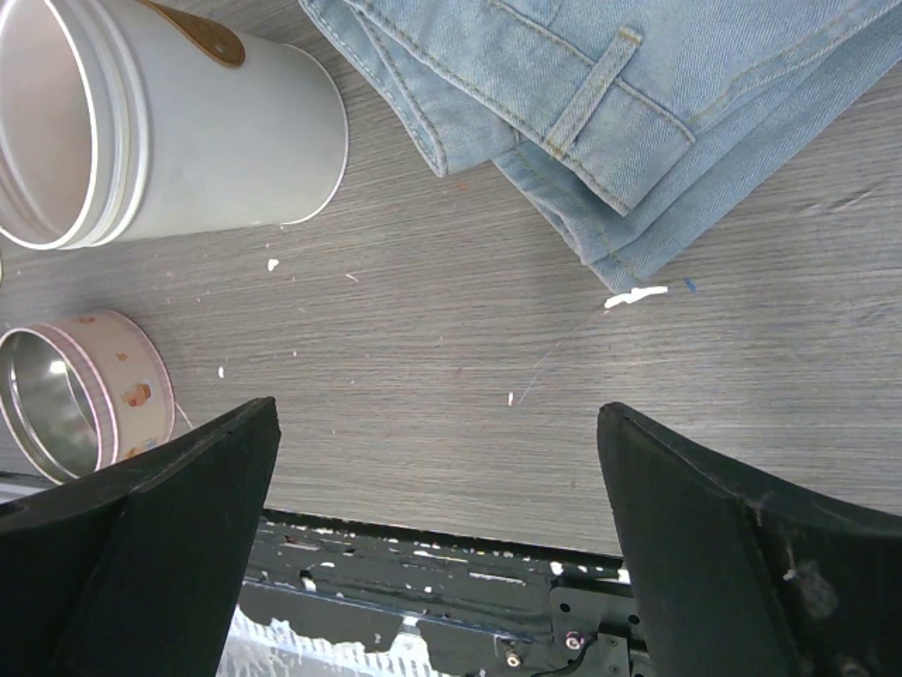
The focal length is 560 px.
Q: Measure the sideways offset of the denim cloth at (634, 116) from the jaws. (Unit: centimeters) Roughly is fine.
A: right by 8 cm
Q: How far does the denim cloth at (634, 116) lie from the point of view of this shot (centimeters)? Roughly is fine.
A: about 23 cm
